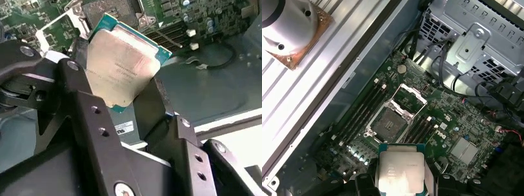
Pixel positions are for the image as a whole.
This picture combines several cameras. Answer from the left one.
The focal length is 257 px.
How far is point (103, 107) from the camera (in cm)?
9.1
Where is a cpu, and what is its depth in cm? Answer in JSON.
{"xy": [122, 66], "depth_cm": 14.5}
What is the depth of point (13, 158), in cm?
32.8
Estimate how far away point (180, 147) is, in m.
0.10
